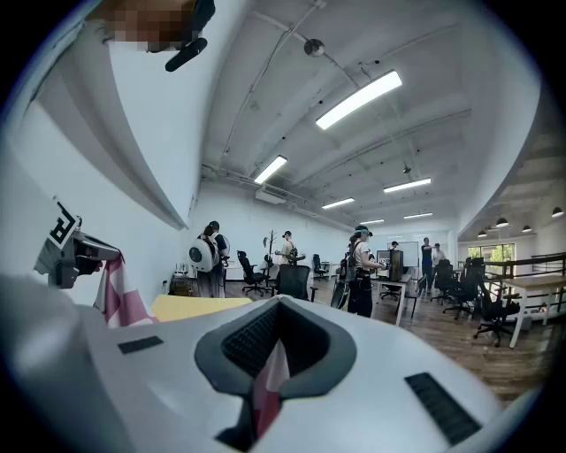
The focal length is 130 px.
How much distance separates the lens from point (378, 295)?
2.762 m

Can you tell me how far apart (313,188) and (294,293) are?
159.57 inches

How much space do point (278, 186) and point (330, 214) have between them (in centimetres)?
294.9

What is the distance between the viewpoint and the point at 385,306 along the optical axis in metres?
2.303

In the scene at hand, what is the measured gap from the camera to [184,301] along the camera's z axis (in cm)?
62.7

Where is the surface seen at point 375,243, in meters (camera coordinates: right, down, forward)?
(4.450, 0.487, 5.655)

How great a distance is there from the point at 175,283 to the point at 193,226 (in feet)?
5.791

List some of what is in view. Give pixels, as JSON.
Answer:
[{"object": "cloth", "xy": [116, 297]}]

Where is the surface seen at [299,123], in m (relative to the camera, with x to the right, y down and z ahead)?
(0.311, -2.055, 2.066)

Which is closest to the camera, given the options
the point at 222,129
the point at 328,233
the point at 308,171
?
the point at 222,129

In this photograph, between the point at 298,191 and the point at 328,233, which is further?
the point at 328,233

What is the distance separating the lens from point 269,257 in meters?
3.738

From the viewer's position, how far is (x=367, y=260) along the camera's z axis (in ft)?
5.185

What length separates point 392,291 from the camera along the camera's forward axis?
111.72 inches

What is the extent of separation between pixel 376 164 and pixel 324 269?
4607 mm

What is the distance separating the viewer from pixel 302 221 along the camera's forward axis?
557.9 cm

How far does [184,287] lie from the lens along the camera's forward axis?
2.155 metres

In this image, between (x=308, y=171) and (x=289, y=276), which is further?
(x=308, y=171)
